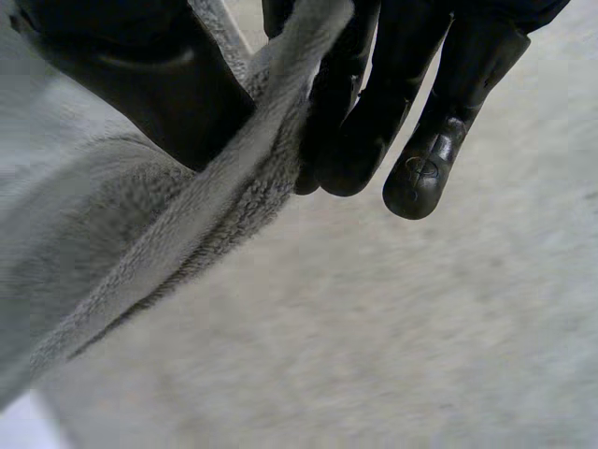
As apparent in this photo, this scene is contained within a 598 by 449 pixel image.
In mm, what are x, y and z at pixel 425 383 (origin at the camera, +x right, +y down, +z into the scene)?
(185, 230, 520)

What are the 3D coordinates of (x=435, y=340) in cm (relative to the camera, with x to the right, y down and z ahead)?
(20.2, 17.2, 52.8)

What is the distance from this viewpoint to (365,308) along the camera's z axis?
0.534 metres

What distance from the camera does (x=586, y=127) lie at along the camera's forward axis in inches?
22.49

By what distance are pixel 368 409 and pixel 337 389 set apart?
5.1 cm

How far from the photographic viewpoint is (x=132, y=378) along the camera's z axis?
0.520 m

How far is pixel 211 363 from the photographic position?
52.3 cm

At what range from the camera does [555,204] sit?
1.821 ft

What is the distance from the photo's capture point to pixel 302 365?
523mm

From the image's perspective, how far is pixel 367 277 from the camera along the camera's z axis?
540mm

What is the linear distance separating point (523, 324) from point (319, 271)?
307 millimetres

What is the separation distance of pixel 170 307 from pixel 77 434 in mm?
214

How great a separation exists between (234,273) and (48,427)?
1.067 ft

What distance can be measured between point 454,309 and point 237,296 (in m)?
0.316

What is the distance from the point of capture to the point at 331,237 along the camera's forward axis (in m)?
0.548

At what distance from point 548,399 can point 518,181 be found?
317mm

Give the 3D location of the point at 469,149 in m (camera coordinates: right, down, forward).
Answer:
(0.269, -0.112, 0.567)

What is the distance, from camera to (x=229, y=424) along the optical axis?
1.680ft
